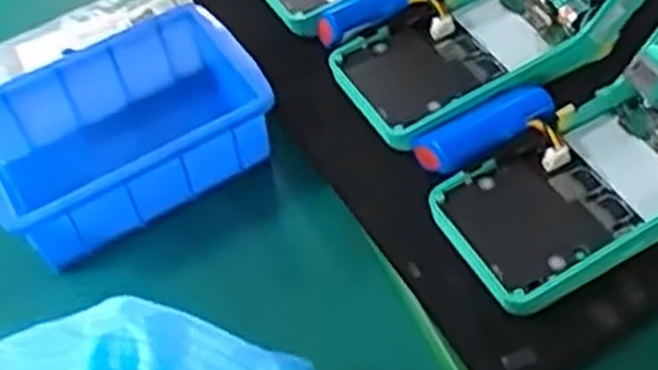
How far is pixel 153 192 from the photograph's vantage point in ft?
1.418

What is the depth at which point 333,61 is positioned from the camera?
45.8 cm

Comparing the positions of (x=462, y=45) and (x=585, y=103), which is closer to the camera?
(x=585, y=103)

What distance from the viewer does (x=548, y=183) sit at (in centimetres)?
40.9

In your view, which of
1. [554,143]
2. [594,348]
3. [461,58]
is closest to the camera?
[594,348]

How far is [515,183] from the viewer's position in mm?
410

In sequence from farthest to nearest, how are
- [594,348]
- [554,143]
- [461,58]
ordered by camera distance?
[461,58], [554,143], [594,348]

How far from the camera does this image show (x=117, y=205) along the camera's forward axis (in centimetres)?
42.1

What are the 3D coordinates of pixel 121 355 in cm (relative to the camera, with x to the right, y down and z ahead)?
(-6.3, 5.2, 26.9)

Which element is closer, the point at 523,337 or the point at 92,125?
the point at 523,337

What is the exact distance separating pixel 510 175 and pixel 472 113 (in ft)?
0.127

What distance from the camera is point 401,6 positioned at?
0.463 meters

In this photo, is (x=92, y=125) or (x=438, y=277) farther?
(x=92, y=125)

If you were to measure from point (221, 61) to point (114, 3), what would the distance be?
0.336 ft

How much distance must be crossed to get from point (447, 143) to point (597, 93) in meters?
0.082

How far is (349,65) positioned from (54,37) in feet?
0.648

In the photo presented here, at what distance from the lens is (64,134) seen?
48.8 cm

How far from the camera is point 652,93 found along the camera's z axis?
406mm

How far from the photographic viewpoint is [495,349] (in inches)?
14.73

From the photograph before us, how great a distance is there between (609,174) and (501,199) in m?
0.056

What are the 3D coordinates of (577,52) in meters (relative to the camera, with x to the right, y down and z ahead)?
(0.134, -0.071, 0.451)

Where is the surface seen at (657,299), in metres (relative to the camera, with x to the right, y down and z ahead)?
(0.149, 0.052, 0.386)

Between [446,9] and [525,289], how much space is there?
0.178 m
